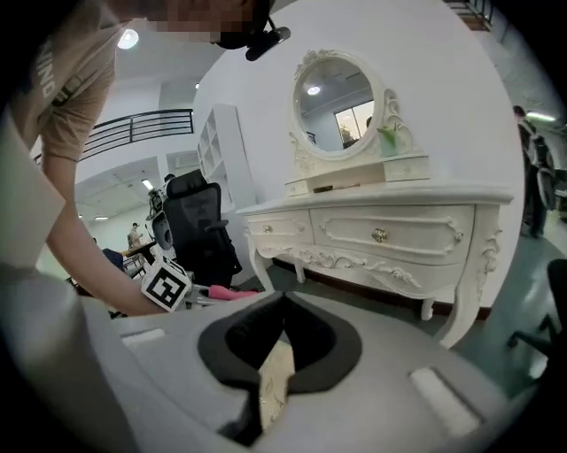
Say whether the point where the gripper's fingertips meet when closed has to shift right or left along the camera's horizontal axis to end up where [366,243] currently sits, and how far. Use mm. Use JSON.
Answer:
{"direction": "right", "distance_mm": 208}

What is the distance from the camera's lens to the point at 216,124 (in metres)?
1.091

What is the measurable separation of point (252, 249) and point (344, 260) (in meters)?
0.558

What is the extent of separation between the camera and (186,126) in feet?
8.194

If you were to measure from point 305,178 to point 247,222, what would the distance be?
0.390m

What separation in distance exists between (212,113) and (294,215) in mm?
1595

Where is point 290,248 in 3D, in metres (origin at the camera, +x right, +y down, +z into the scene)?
(0.019, 0.093, 0.524)

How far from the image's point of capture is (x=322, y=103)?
0.611 metres

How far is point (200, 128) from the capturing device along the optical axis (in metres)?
2.139

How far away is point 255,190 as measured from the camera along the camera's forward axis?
1.386 meters

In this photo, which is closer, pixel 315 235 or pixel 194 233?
pixel 315 235

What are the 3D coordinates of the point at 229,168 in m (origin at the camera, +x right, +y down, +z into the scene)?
(-0.564, -0.565, 1.223)

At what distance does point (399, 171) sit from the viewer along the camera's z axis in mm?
390

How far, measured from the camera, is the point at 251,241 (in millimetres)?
756

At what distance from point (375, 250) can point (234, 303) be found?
0.325 metres

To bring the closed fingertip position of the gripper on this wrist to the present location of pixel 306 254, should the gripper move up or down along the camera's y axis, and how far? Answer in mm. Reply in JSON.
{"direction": "down", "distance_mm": 55}

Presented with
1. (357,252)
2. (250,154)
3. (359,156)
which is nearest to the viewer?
(357,252)

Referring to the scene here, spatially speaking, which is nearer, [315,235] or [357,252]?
[357,252]

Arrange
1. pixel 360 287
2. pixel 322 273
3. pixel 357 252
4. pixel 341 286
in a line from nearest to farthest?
pixel 357 252
pixel 360 287
pixel 341 286
pixel 322 273

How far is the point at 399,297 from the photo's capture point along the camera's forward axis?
62.2 centimetres

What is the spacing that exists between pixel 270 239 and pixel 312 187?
0.360 meters

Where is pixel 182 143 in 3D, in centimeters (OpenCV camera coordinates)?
(-244.4, -192.3, 240.3)

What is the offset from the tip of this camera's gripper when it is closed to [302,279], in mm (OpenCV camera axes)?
(162, 437, 1036)

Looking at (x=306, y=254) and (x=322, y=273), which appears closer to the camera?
(x=306, y=254)

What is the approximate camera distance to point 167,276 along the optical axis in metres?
0.171

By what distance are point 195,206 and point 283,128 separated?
3.027ft

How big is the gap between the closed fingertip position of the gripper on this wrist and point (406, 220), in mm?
275
